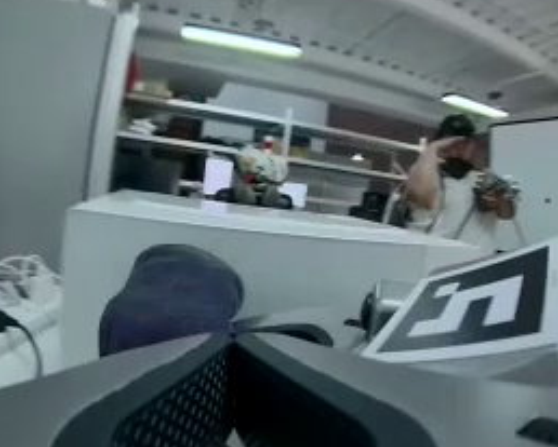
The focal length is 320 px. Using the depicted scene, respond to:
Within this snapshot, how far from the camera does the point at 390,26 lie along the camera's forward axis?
121.32 inches

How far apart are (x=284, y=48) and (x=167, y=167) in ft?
5.47

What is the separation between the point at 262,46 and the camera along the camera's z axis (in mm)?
2886

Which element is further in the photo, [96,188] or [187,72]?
[187,72]

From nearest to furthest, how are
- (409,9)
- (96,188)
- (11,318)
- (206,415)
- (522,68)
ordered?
(206,415), (11,318), (96,188), (409,9), (522,68)

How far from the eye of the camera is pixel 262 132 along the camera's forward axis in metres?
4.10

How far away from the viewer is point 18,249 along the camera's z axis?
0.71 m

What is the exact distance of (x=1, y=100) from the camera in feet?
2.00

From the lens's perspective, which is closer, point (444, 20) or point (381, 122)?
point (444, 20)

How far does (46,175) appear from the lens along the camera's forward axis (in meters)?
0.71

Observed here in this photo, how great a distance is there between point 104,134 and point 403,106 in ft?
14.71

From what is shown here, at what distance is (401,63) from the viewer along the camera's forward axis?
4018 millimetres

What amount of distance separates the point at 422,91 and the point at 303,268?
15.906 ft

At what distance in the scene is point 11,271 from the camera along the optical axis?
67.0 centimetres

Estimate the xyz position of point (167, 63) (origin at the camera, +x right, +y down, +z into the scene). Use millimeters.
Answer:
(-1334, -1933, 3476)

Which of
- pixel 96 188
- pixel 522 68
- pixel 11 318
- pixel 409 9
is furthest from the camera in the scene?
pixel 522 68

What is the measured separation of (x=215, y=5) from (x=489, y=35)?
2.89m

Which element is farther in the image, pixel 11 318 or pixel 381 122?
pixel 381 122

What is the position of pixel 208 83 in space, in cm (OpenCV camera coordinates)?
(-91.7, -186.8, 398.4)

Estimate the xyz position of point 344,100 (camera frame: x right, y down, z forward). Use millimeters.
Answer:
(919, -1638, 4177)

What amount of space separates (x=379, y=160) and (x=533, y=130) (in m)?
2.79

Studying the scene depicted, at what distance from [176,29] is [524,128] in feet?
11.62

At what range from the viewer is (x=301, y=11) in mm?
3002
